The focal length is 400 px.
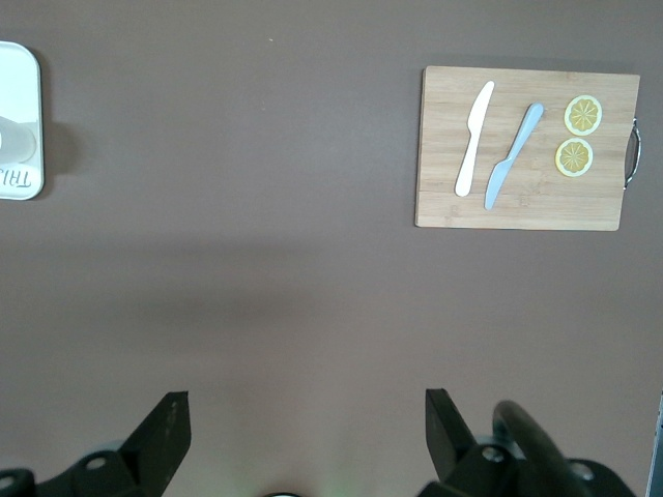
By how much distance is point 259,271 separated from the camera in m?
0.637

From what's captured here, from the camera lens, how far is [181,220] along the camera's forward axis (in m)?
0.619

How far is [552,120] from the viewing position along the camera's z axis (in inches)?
24.01

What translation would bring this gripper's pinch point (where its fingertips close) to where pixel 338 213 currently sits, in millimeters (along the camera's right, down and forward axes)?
(18, -117, 464)

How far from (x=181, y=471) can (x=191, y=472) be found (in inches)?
0.62

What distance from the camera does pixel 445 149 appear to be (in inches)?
23.95

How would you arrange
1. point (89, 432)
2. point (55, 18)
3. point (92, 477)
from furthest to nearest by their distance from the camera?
point (89, 432) > point (55, 18) > point (92, 477)

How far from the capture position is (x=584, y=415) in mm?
704

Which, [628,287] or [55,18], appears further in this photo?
[628,287]

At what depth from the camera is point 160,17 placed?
0.571 metres

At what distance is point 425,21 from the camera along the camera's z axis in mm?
588

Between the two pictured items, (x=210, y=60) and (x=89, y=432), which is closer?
(x=210, y=60)

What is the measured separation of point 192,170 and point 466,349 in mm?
530

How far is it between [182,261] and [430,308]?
40.5 centimetres

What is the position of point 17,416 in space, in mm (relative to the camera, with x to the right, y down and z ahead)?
(-524, 276, 658)

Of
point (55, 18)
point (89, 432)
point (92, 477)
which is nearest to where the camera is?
point (92, 477)

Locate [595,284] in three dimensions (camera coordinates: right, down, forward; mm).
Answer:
(438, 57, 666)

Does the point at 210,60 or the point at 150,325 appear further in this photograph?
the point at 150,325

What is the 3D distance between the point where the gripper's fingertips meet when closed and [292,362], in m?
0.519

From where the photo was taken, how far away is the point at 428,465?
2.317 feet

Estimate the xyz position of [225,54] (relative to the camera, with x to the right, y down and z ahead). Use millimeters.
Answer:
(-159, -287, 583)

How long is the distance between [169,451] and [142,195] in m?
0.556

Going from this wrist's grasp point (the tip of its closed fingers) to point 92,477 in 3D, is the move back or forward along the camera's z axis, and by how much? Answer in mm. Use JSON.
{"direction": "back", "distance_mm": 66}

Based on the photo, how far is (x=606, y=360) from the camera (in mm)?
689

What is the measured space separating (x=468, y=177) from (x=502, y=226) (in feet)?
0.318

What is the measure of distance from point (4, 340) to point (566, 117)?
950mm

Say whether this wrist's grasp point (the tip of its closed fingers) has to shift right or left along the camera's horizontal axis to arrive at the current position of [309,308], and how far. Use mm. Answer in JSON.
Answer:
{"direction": "left", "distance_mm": 29}
